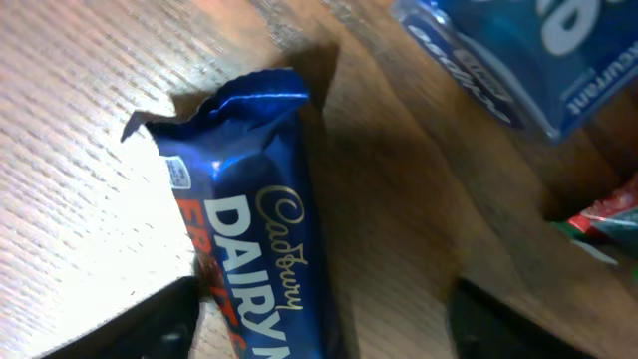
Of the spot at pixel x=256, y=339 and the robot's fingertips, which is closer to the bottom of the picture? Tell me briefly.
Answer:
The spot at pixel x=256, y=339 is closer to the bottom edge than the robot's fingertips.
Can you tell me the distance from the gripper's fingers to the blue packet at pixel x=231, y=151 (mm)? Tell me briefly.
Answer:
Close to 52 mm.
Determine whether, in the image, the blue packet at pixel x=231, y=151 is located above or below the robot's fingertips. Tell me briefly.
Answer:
In the image, the blue packet at pixel x=231, y=151 is above the robot's fingertips.
